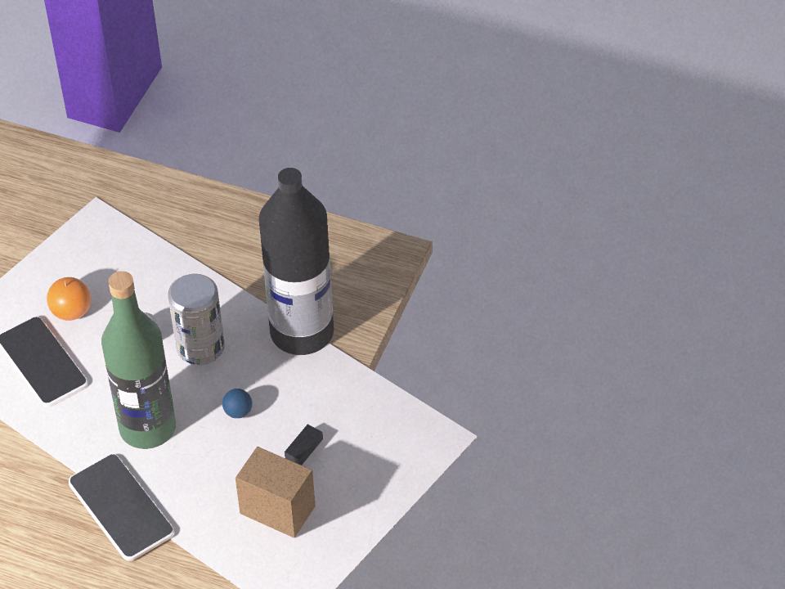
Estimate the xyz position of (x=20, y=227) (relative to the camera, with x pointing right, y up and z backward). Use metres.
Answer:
(-0.535, 0.097, -2.969)

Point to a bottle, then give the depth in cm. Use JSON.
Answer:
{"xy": [136, 370], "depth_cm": 258.5}

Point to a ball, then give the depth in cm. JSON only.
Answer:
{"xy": [237, 403], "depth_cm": 271.6}

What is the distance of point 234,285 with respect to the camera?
289.0 centimetres

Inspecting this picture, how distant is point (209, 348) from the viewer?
277.7 cm

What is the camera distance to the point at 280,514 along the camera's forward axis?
2.596 meters

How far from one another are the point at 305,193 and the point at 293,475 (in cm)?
35.6

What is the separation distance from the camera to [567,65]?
4.227 metres

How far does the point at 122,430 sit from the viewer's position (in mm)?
2707

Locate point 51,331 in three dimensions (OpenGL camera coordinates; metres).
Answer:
(-0.467, -0.051, -2.835)

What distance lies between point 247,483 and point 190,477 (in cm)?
13.4

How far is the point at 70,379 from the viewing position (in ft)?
9.120

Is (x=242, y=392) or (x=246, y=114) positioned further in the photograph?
(x=246, y=114)

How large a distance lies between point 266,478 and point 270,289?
0.277 meters

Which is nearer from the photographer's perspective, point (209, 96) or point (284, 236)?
point (284, 236)

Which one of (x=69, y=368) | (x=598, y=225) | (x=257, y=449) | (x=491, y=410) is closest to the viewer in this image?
(x=257, y=449)

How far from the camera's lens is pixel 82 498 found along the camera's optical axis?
2659mm

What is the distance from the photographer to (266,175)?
4047 millimetres

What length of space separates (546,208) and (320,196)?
1.439 ft
